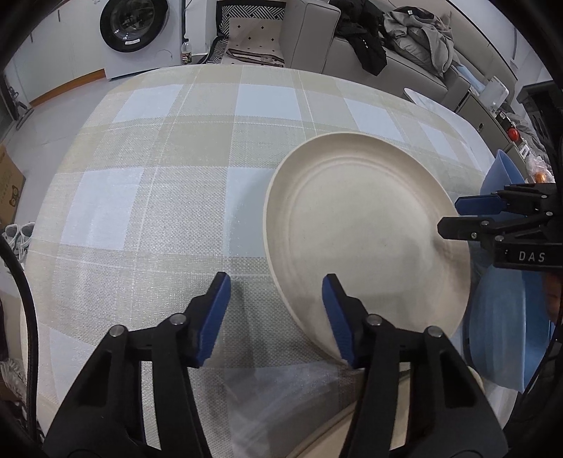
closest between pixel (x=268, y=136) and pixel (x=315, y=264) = Pixel (x=315, y=264).
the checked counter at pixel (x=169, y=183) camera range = 14.9 cm.
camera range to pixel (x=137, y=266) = 11.7 cm.
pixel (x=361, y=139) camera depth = 19.4 cm.
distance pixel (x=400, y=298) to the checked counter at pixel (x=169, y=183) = 20.3 cm.
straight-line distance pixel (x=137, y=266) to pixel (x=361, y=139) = 22.5 cm.
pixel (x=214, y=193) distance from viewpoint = 15.1 cm.
